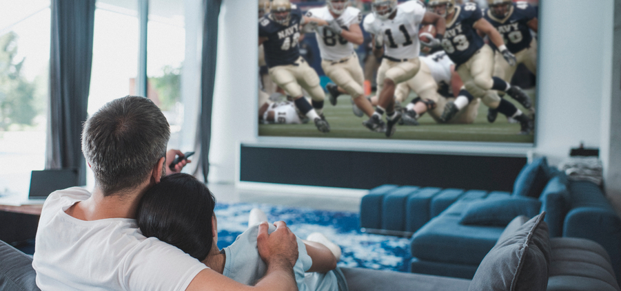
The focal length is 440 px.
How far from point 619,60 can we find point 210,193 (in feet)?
14.2

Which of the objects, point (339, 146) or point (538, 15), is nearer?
point (538, 15)

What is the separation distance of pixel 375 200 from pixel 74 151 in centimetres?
329

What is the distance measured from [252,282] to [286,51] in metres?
5.96

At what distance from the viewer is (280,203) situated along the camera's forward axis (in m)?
5.86

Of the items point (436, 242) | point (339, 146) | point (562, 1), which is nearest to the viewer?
point (436, 242)

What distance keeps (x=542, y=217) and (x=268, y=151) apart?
566 cm

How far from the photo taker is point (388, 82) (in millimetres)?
6246

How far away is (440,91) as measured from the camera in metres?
5.98

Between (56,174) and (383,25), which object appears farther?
(383,25)

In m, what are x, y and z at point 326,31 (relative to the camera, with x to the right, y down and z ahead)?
(0.24, -1.71, 6.55)

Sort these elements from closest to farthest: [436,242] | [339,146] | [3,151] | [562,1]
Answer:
[436,242], [3,151], [562,1], [339,146]

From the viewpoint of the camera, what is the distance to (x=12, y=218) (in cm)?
350

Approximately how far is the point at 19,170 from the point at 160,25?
308 centimetres

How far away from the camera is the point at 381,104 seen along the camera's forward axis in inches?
249

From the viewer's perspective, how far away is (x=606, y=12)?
5.06 meters

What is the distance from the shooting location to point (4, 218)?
3.44 meters

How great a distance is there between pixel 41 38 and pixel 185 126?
2.94 m

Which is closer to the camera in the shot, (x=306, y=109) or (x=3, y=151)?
(x=3, y=151)

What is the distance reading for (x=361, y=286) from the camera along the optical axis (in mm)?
1771

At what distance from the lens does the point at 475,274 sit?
139 centimetres

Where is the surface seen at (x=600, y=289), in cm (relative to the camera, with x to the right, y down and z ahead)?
(92, 45, 137)

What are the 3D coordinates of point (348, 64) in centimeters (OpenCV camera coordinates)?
(56, -121, 646)
